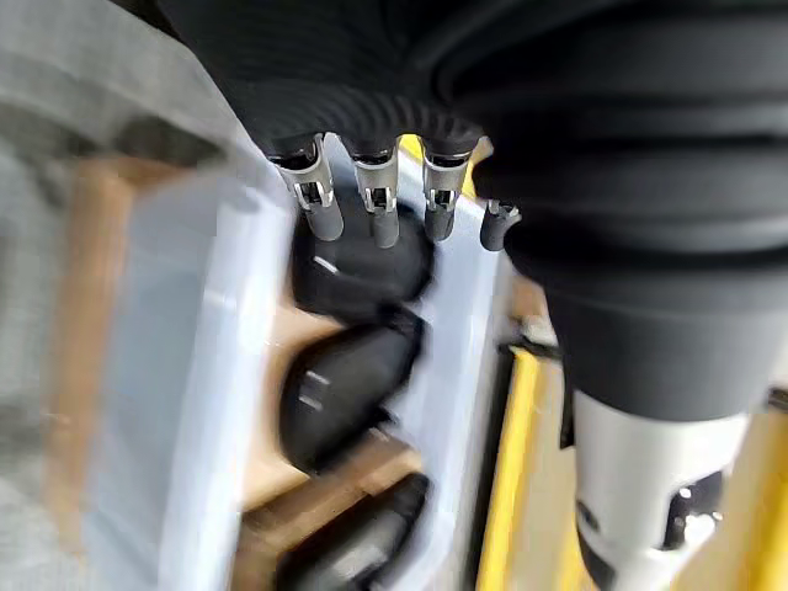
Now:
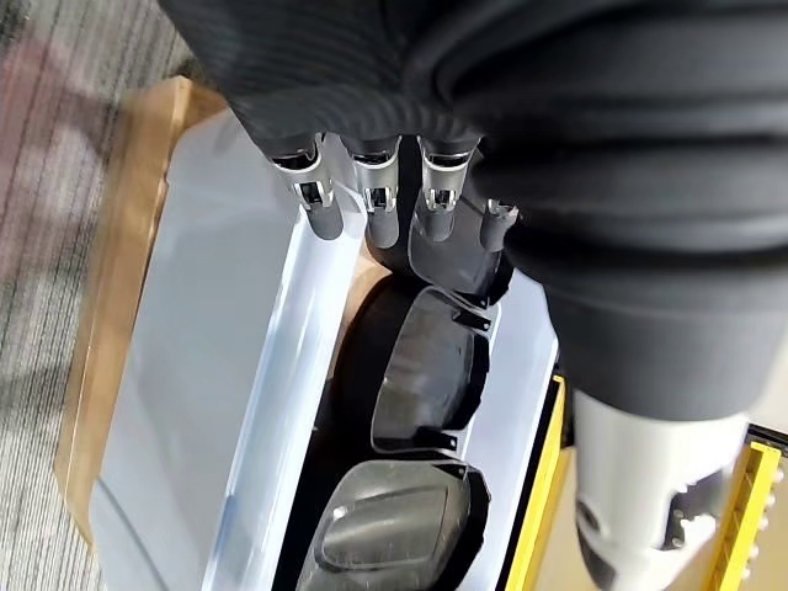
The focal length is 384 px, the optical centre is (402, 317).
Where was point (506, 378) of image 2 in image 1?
[442, 369]
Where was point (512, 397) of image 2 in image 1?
[448, 384]
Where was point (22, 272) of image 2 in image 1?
out of view
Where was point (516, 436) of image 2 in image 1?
[455, 418]
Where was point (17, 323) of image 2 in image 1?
out of view
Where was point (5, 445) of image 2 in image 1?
out of view
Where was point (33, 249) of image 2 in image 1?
out of view
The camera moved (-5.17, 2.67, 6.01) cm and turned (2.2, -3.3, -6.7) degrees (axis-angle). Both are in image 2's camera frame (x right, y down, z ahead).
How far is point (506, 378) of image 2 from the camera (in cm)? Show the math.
Same point in image 1: (442, 369)
Lens distortion: small
Corrected for the turn = (442, 369) rotated by (-2.2, 3.3, 6.7) degrees = (457, 390)
Parallax in x = 457 - 506 = -49 px
Pixels from centre = 457 - 402 = 55 px
Depth = (focal length * move right - pixels from centre * move ahead) / parallax = (384 * (-5.17) - 55 * 6.01) / (-49) = (-1985.28 - 330.55) / (-49) = -2315.83 / (-49) = 47.3 cm
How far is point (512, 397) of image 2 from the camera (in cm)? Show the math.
Same point in image 1: (448, 384)
Lens distortion: small
Corrected for the turn = (448, 384) rotated by (-2.2, 3.3, 6.7) degrees = (462, 406)
Parallax in x = 462 - 512 = -50 px
Pixels from centre = 462 - 402 = 60 px
Depth = (focal length * move right - pixels from centre * move ahead) / parallax = (384 * (-5.17) - 60 * 6.01) / (-50) = (-1985.28 - 360.6) / (-50) = -2345.88 / (-50) = 46.9 cm
